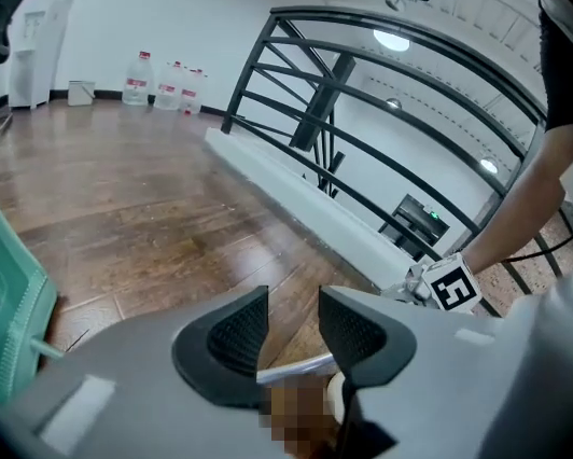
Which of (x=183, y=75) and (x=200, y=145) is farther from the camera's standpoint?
(x=183, y=75)

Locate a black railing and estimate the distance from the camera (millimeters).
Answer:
(375, 123), 3727 millimeters

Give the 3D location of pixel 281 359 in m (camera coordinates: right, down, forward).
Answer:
(-0.011, 0.247, 0.269)

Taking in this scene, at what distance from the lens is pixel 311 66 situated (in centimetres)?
203.4

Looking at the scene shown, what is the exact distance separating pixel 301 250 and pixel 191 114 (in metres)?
1.76

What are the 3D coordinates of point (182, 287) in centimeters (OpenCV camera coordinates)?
(-20.1, 11.5, 28.3)

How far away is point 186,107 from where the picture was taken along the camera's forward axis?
126.2 cm

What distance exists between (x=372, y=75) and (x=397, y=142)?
7.232 feet

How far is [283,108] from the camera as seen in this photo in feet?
2.04

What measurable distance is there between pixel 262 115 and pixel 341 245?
2.55 metres

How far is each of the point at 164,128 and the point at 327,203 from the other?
1.08 metres

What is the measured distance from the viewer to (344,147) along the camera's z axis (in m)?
4.06

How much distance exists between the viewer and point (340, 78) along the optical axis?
1064mm

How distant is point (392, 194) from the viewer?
3858mm

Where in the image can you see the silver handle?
(294, 371)

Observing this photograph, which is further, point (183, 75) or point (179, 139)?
point (183, 75)

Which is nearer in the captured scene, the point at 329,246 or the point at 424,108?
the point at 329,246

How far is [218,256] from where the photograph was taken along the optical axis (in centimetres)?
37.3

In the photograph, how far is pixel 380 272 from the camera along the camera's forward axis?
544mm
